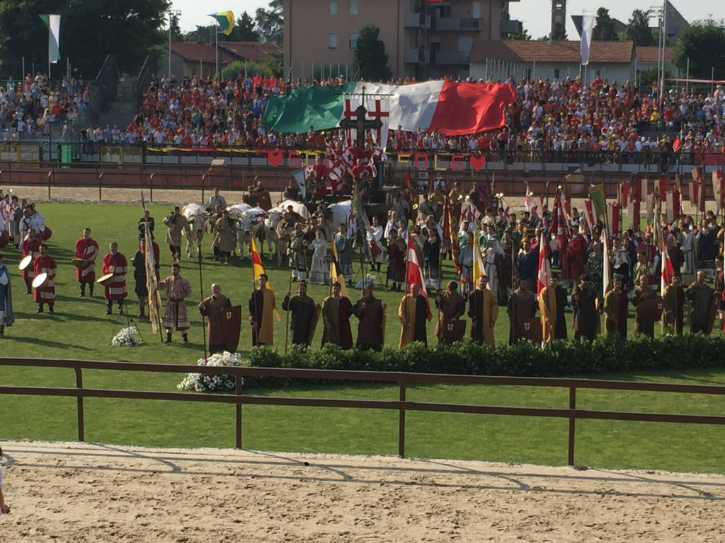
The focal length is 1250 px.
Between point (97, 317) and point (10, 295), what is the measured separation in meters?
1.55

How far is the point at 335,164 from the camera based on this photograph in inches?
1188

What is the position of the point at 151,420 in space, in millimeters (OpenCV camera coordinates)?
(-2377, 1682, 14125)

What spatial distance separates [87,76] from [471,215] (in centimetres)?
4855

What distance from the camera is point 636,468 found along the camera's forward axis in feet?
40.0

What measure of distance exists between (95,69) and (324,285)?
166ft

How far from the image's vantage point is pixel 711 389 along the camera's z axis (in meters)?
10.8

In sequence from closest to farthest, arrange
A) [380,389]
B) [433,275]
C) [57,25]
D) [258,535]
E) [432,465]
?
[258,535]
[432,465]
[380,389]
[433,275]
[57,25]

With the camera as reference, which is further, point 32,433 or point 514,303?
point 514,303

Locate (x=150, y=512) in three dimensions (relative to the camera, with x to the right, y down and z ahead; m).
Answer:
(-1.66, 1.89, 9.81)

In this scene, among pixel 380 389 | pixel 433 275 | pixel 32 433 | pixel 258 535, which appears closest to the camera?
pixel 258 535

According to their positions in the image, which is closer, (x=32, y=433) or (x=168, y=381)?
(x=32, y=433)

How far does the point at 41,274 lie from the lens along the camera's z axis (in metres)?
21.1

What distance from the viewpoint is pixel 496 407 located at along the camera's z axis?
1108 cm

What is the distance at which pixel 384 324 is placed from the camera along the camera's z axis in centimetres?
1719

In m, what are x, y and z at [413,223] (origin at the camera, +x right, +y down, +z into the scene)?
(1.31, -1.24, 32.00)

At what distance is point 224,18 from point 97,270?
53169mm

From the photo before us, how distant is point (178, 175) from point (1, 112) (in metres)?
14.7

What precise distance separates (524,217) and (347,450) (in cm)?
1468

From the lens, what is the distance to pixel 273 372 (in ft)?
36.7

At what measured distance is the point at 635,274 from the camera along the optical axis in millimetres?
23047

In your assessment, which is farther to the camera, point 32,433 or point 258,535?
point 32,433

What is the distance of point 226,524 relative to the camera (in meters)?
9.57
